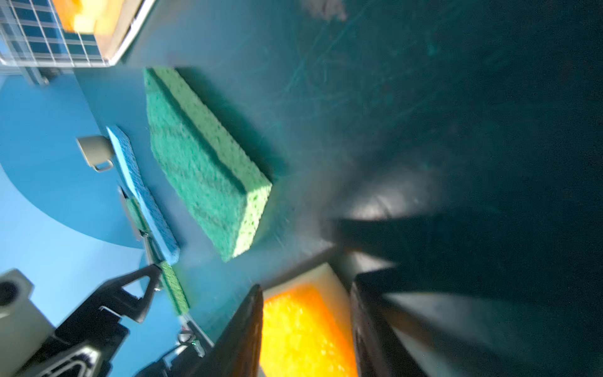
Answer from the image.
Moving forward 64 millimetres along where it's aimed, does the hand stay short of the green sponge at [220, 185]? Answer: no
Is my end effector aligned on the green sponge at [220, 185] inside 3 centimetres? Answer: no
